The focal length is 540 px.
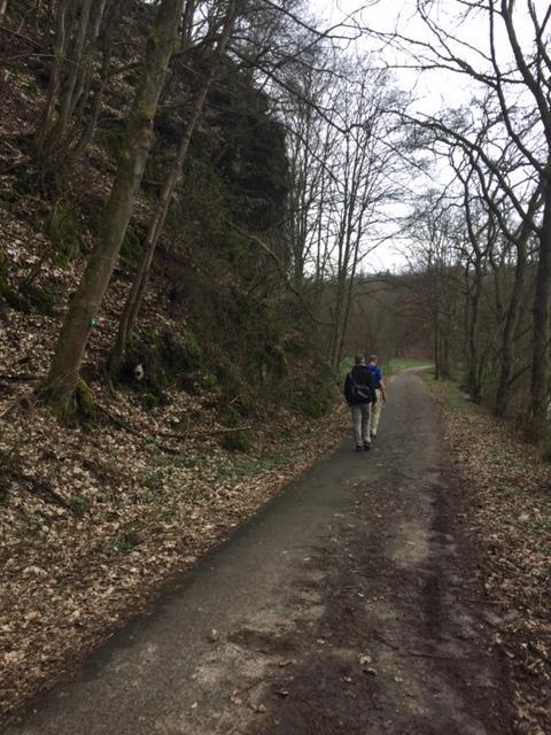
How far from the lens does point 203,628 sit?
4.34m

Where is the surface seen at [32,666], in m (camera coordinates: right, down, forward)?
(-1.70, 2.09, 3.80)

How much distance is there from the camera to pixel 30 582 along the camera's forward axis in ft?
16.3

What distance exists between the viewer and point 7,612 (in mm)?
4453

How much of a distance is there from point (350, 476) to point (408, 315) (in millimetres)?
50824

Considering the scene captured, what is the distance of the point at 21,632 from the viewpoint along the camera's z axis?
13.9 ft

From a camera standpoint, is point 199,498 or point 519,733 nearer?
point 519,733

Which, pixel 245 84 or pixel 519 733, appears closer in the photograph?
pixel 519 733

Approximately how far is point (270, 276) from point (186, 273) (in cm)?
553

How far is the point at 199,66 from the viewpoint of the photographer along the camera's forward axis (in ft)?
53.7

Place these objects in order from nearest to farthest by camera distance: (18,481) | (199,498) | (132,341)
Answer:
(18,481) < (199,498) < (132,341)

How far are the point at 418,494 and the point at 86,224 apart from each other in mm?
9163

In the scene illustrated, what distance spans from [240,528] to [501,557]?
305 cm

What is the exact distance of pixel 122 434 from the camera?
8.77 metres

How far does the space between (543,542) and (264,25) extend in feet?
37.1

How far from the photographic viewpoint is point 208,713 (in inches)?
130

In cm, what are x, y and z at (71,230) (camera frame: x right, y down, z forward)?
(-428, -288, 1144)

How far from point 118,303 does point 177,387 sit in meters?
2.30

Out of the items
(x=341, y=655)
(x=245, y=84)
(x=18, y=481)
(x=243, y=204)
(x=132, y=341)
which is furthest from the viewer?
(x=243, y=204)

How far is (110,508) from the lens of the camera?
22.3 ft

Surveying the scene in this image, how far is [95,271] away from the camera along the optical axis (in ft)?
25.9

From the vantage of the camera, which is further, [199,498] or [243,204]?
[243,204]

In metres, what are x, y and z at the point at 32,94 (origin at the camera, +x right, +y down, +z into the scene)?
(-6.22, -6.98, 13.94)
